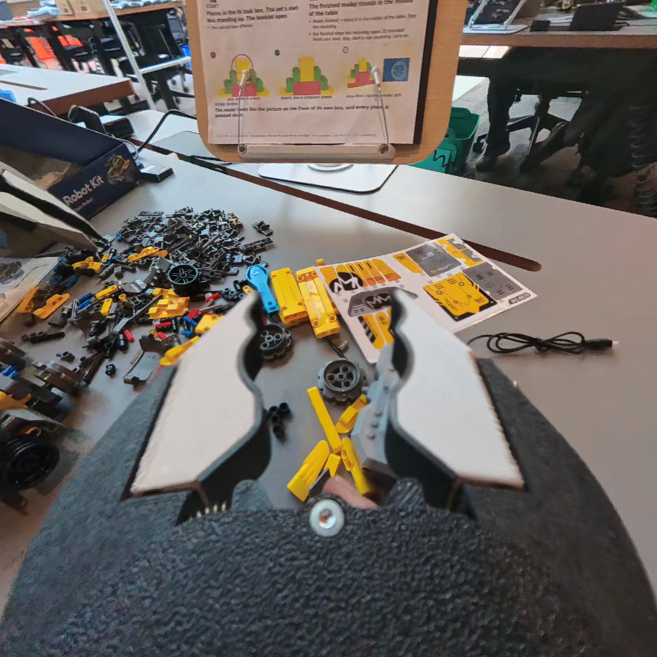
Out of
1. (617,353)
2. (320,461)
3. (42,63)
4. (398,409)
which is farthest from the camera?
(42,63)

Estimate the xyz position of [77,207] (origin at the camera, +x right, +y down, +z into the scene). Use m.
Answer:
(-0.373, -0.180, 0.450)

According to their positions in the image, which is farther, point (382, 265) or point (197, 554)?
point (382, 265)

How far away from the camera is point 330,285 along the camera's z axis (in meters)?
0.309

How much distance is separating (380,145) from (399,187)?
10.0 cm

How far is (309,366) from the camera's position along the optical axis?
0.888ft

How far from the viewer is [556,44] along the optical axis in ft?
3.311

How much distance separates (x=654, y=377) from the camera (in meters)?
0.240

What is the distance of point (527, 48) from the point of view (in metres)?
1.115

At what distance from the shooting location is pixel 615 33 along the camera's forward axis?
3.069 ft

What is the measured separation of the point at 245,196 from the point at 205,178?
0.112m

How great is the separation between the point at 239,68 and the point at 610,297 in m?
0.507

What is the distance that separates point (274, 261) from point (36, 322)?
0.870ft

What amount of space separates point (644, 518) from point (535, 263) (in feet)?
0.794

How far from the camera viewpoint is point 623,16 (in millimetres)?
1067

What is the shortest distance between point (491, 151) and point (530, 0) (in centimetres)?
75.5

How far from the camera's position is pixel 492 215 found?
0.400m

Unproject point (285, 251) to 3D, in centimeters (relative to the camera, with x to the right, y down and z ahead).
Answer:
(-5.4, -9.9, 38.3)

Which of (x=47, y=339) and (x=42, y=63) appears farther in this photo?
(x=42, y=63)

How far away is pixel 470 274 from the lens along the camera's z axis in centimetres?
33.0

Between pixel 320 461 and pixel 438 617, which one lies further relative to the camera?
pixel 320 461

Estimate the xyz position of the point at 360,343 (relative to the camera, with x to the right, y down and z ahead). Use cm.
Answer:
(2.8, 1.3, 27.0)

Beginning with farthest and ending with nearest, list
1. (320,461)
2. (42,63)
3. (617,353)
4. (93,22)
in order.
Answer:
(42,63) > (93,22) > (617,353) > (320,461)
